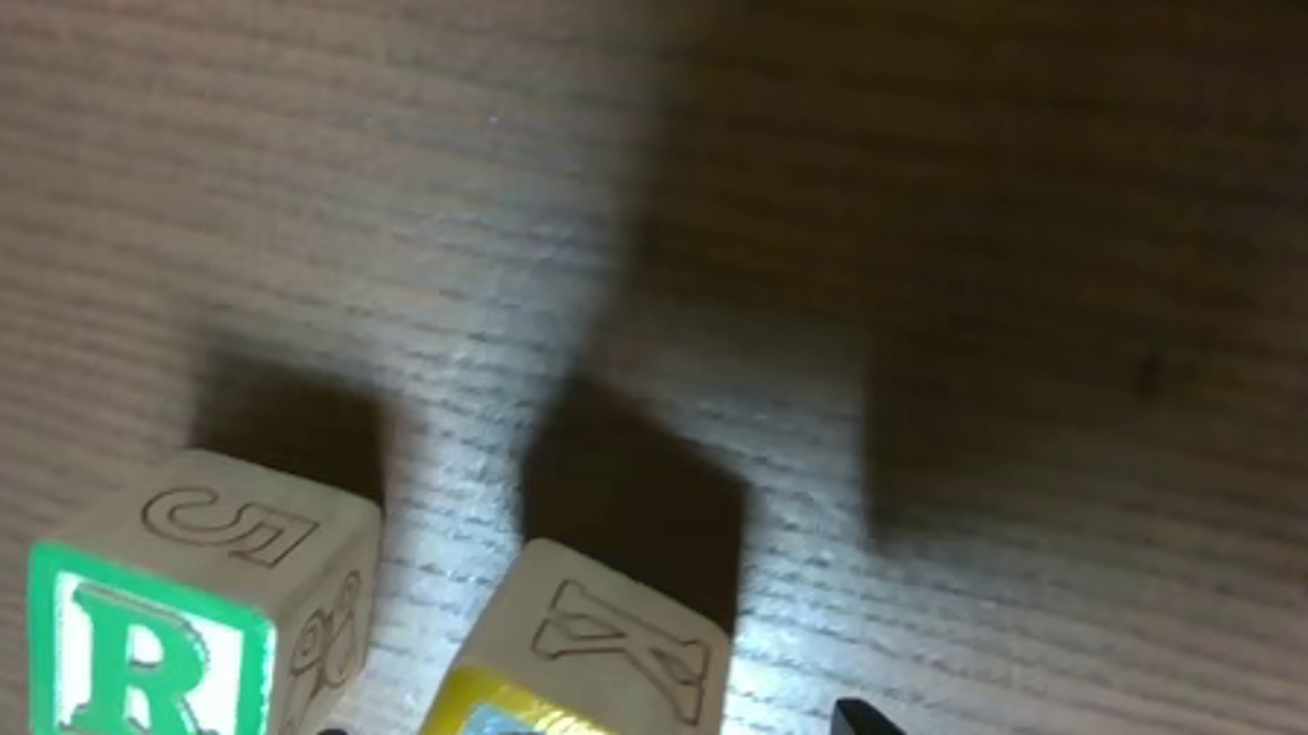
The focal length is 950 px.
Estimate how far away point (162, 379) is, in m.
0.127
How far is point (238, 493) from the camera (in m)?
0.119
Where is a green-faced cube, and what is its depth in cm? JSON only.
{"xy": [200, 587], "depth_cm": 10.0}
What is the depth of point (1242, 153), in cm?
9.1
